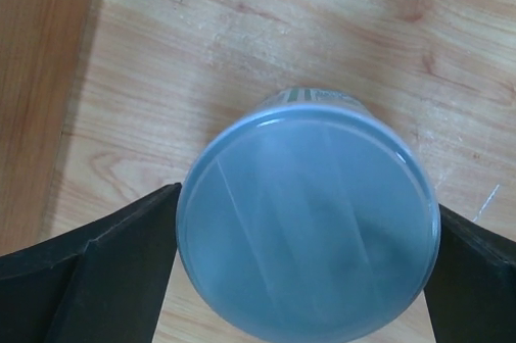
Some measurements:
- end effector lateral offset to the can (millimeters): right by 4
